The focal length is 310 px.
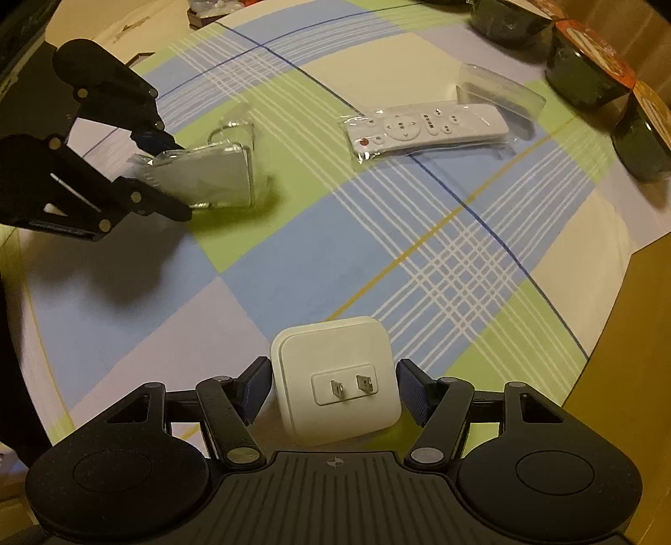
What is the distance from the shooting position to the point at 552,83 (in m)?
0.262

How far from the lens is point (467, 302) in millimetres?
191

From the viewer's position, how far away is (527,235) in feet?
0.677

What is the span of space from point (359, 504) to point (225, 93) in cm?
28.9

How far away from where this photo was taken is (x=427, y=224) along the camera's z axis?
0.201 m

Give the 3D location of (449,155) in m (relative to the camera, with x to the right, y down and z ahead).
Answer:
(0.096, -0.101, 0.217)

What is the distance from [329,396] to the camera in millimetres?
113

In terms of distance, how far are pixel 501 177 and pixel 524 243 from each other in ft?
0.194

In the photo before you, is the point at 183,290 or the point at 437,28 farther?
the point at 437,28

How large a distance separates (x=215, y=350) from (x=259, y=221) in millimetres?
87

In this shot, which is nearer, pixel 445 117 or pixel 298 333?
pixel 298 333

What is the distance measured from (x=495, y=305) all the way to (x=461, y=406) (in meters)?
0.144

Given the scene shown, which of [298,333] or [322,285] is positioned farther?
[322,285]

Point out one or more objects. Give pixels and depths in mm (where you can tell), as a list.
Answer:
- white remote (423, 125): 215 mm
- dark lidded cups (586, 71)

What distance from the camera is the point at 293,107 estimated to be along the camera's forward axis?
222 millimetres

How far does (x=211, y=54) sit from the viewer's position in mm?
237

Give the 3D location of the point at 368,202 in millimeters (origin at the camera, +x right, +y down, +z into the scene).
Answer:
(27, -54, 203)

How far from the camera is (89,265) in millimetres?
184
